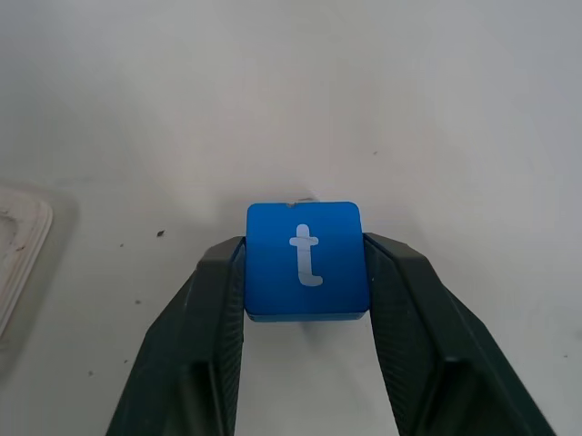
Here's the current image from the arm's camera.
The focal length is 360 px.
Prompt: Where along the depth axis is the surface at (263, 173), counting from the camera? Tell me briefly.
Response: 5.8 in, roughly.

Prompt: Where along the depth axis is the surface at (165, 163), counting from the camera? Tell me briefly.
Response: 5.9 in, roughly.

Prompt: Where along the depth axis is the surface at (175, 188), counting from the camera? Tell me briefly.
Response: 5.7 in, roughly.

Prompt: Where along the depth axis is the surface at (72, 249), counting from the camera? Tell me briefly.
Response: 5.3 in, roughly.

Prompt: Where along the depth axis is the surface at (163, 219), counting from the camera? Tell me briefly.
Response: 5.5 in, roughly.

